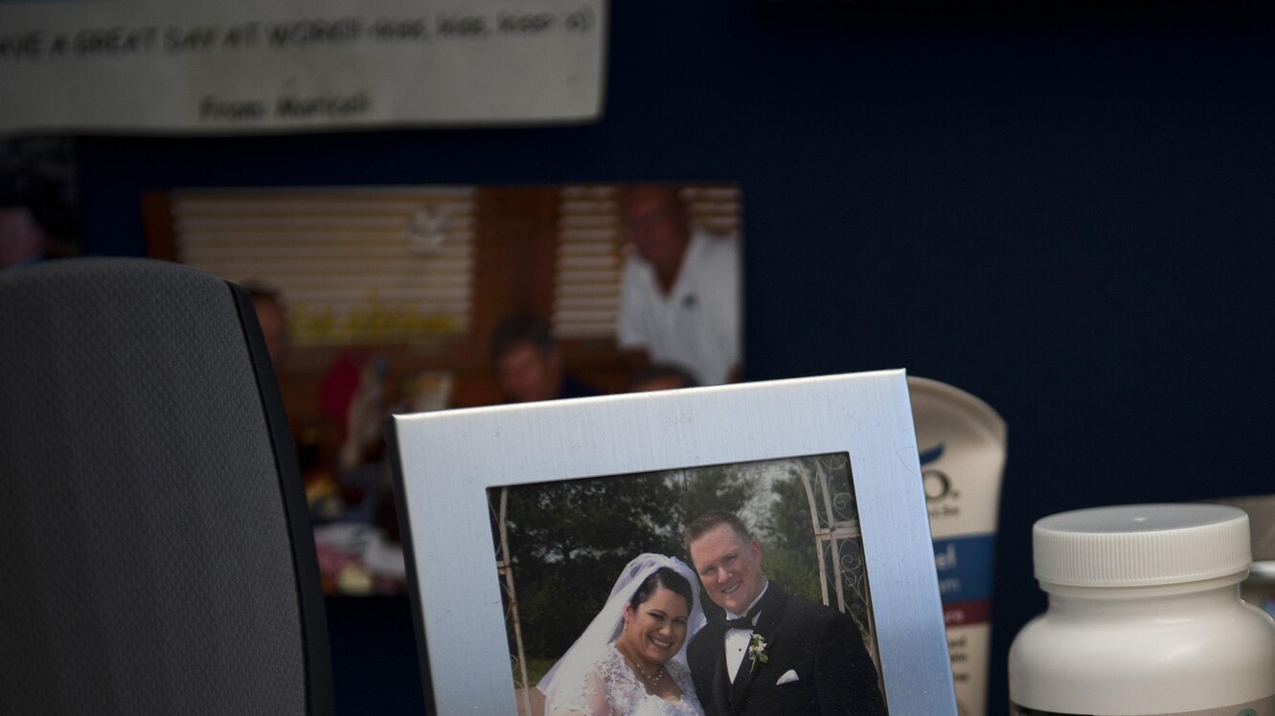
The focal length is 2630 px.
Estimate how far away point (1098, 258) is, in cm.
80.0
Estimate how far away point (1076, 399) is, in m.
0.808
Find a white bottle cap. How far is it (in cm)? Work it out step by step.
Position in the image: (1140, 546)
Opposite edges: (1031, 549), (1249, 540)
Size in the image = √((1249 - 1031)² + (549 - 540)²) = 218 px
Actual size ≈ 5.2 cm
Depth = focal length × actual size / size in the image = 2630 × 5.2 / 218 = 62.7 cm
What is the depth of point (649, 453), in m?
0.628
